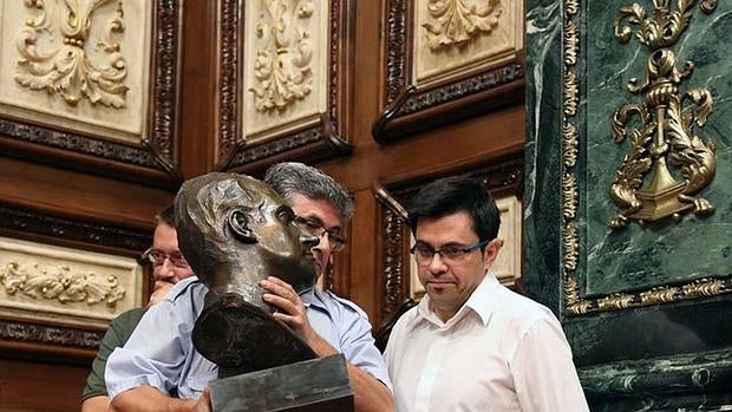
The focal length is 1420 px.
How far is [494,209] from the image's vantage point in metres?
3.03

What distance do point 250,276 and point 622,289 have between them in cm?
135

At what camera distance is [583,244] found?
347 centimetres

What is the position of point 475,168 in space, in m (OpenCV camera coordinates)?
(0.33, -0.11, 4.27)

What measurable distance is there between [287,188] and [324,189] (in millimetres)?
69

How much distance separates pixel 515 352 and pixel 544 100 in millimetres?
994

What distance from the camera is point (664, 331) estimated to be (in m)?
3.23

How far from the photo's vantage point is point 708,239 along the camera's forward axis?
319 cm

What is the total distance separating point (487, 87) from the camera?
4258 millimetres

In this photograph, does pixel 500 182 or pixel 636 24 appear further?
pixel 500 182

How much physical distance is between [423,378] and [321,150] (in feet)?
6.41

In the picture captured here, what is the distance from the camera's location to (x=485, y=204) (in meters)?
3.01

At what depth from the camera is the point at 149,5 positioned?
5293mm

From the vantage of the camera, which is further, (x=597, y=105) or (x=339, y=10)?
(x=339, y=10)

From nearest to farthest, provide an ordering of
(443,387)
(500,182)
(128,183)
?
(443,387) < (500,182) < (128,183)

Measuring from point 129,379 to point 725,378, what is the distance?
4.55 ft

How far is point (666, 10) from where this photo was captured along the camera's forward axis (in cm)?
339

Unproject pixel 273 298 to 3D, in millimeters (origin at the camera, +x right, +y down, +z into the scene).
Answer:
(-146, 145, 2232)

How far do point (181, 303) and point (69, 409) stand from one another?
2.59m

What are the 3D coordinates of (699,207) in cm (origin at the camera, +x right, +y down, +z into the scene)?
(76, 0, 322)

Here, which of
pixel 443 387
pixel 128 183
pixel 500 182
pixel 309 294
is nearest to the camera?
pixel 309 294

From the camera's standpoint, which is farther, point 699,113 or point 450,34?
point 450,34

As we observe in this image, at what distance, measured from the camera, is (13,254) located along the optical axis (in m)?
4.81
